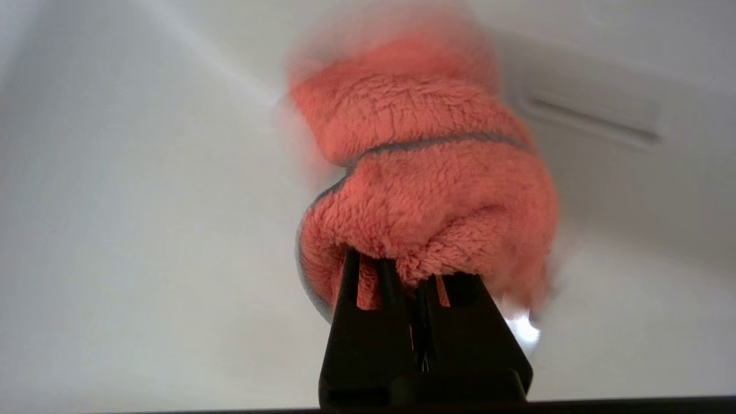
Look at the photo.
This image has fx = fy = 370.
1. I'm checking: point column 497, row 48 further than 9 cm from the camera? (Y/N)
Y.
